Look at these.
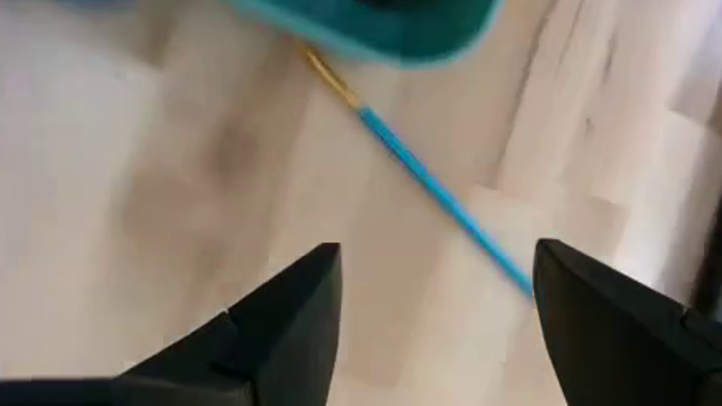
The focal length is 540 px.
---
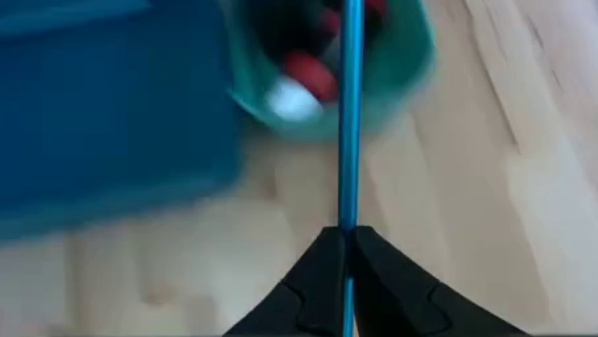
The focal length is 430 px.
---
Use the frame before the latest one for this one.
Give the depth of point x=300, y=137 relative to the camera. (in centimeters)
22.0
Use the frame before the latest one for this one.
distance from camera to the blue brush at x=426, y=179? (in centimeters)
23.2
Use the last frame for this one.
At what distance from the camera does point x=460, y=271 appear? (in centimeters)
23.5
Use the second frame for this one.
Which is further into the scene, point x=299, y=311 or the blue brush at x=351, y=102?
blue brush at x=351, y=102
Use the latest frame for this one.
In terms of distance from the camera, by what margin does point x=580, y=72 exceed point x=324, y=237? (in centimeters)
16.6
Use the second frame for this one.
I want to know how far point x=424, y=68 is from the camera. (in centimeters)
20.6
